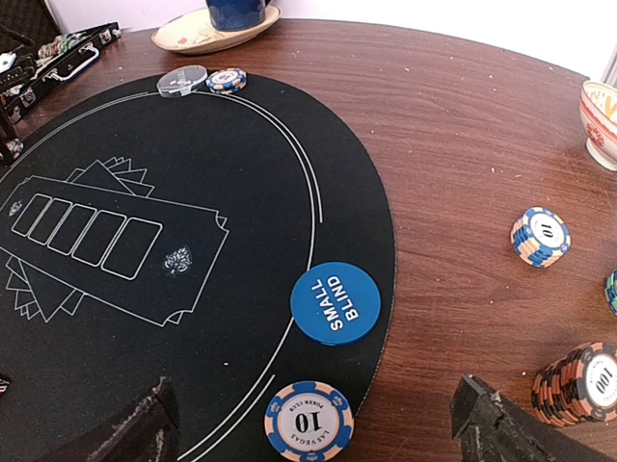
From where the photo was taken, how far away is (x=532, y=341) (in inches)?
6.12

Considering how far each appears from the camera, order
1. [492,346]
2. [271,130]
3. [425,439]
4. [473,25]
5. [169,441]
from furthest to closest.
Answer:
[473,25] > [271,130] > [492,346] > [425,439] > [169,441]

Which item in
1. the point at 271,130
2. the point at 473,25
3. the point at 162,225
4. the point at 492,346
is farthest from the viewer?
the point at 473,25

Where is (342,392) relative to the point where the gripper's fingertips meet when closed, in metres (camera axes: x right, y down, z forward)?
(0.013, 0.026, 0.054)

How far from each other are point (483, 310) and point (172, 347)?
0.587 feet

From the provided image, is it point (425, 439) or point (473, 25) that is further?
point (473, 25)

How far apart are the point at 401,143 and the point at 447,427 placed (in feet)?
0.688

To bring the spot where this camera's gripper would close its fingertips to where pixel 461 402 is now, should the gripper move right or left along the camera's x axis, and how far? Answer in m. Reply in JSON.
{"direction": "right", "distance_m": 0.046}

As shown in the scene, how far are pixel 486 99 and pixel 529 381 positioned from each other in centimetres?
28.6

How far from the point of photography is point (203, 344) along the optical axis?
0.536ft

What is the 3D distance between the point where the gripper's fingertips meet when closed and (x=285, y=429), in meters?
0.053

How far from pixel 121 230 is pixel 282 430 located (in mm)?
175

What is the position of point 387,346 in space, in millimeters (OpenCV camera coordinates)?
(39, 62, 162)

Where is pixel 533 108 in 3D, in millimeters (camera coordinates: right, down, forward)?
(252, -138, 298)

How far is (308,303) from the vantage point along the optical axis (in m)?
0.173

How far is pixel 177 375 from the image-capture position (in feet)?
0.499

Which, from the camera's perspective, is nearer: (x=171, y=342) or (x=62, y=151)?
(x=171, y=342)

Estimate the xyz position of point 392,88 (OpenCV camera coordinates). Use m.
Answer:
(0.082, -0.146, 0.311)

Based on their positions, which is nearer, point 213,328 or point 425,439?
point 425,439

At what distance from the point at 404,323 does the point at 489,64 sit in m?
0.380

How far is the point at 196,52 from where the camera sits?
37.4cm

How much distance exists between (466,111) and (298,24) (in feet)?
0.998

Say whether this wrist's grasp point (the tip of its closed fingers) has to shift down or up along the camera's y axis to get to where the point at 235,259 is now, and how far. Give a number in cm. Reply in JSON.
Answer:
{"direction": "up", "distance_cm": 3.6}

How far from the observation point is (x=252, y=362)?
157 mm

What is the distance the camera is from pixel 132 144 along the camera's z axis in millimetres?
270

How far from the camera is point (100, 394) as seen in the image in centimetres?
14.3

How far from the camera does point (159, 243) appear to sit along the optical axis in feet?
0.668
